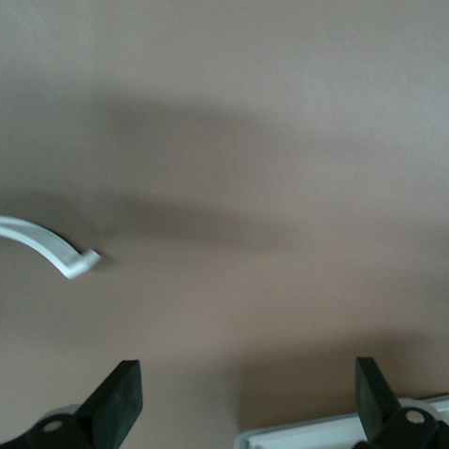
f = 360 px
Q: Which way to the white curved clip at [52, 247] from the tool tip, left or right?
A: Hmm, left.
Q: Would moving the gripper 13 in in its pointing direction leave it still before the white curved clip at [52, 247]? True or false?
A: False
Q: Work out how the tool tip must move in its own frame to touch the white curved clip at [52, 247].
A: Move 7.5 in to the left, 1.2 in up and 6.6 in forward.
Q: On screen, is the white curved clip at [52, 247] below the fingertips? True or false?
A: False.
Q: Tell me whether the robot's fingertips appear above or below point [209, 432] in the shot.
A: The robot's fingertips appear above point [209, 432] in the shot.
